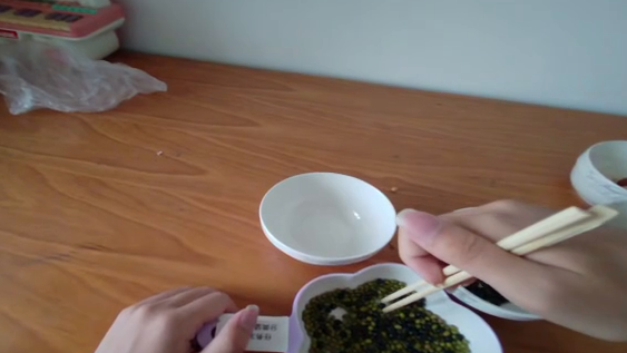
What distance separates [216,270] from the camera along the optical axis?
29.9 centimetres

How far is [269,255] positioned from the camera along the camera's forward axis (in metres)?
0.318

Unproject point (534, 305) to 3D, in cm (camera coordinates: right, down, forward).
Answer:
(8.7, 6.9, 14.5)

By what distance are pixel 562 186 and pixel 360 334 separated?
33.7 centimetres

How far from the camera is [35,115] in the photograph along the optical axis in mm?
446

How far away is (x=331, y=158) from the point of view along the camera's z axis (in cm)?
43.0

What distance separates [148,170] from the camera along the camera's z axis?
1.274ft

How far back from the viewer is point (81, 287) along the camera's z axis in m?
0.273

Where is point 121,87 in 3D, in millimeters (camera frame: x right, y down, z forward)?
(-274, -167, 473)

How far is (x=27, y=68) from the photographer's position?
45.8 centimetres

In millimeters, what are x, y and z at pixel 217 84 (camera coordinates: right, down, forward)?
(-152, -189, 536)

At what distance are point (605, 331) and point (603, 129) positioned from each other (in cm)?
50.7

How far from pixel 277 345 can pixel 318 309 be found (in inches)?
2.36

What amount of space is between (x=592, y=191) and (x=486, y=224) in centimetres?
29.4

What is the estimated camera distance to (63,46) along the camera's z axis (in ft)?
1.550

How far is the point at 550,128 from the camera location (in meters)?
0.521

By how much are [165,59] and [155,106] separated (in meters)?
0.180
